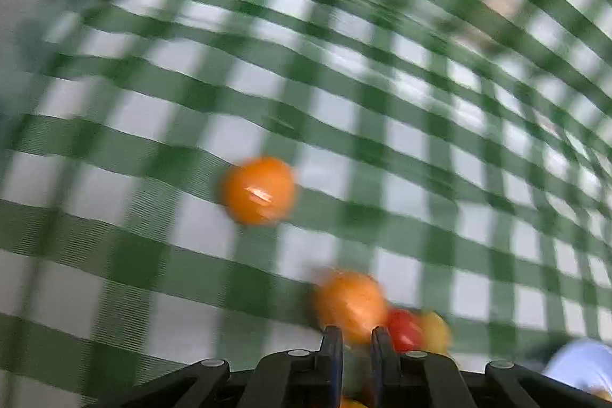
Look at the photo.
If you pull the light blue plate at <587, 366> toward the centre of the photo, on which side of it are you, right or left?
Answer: left
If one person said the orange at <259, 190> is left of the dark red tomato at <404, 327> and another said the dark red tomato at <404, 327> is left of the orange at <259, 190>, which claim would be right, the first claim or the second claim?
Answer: the first claim
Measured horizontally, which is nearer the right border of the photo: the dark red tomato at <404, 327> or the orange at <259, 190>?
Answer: the dark red tomato
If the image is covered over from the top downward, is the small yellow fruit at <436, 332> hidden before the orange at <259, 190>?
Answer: no
